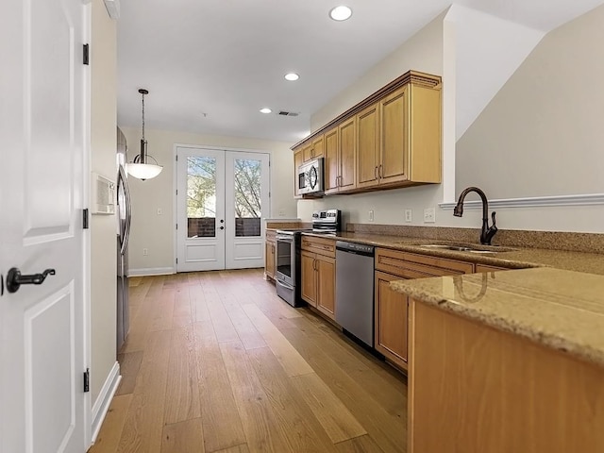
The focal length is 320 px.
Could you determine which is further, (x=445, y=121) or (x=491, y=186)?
(x=491, y=186)

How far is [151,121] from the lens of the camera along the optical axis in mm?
5367

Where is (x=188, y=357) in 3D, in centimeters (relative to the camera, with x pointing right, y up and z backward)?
(-87, -100, -243)

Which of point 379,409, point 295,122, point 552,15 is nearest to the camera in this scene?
point 379,409

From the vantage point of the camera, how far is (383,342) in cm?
229

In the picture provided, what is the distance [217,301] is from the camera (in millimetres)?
4008

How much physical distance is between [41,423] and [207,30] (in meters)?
2.96

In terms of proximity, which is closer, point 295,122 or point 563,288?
point 563,288

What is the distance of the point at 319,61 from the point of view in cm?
336

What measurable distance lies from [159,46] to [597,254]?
12.2 feet

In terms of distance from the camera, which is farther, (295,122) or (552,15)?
(295,122)

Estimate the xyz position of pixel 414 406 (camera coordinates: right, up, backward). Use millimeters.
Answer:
(294, -469, -829)

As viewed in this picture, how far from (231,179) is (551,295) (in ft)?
19.8

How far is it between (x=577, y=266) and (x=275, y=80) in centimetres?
353

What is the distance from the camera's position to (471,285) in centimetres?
79

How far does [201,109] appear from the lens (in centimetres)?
482

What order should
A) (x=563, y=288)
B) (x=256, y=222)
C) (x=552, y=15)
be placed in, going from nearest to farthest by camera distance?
(x=563, y=288)
(x=552, y=15)
(x=256, y=222)

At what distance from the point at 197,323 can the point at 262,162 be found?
4.10m

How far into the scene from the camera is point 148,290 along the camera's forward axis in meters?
4.61

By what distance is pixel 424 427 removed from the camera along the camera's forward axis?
80 centimetres

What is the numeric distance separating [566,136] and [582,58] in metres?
0.60

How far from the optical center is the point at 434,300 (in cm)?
70

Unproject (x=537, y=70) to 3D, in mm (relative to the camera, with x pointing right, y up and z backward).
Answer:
(2109, 1399, -2850)
